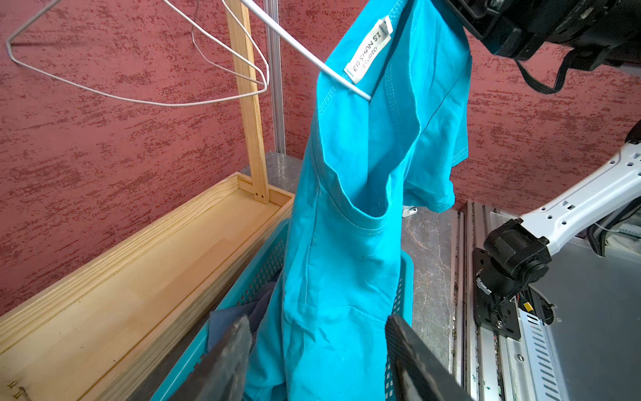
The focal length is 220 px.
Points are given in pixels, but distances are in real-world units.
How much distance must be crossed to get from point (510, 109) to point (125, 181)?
3.093 feet

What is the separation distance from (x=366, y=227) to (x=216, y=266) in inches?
16.49

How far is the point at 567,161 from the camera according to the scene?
0.573 metres

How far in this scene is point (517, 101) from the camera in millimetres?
562

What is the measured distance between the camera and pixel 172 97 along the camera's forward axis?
0.537 metres

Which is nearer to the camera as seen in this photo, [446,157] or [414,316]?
[446,157]

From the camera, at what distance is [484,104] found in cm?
59.4

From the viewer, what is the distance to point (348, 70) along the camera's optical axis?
194 mm

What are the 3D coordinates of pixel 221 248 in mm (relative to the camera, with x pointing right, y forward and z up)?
(-228, 532, -110)

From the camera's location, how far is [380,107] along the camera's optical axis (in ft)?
0.714

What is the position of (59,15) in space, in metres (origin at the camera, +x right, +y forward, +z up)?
(-0.405, 0.353, 0.270)

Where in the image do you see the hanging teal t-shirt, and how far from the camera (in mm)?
(347, 208), 185 mm

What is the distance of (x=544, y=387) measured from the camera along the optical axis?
0.355 metres

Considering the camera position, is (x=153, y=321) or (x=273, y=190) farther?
(x=273, y=190)

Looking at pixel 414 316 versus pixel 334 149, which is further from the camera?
pixel 414 316

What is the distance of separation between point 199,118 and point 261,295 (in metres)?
0.496

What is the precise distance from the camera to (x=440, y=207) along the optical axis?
0.927 feet

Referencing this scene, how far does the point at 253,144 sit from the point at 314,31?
0.411 m
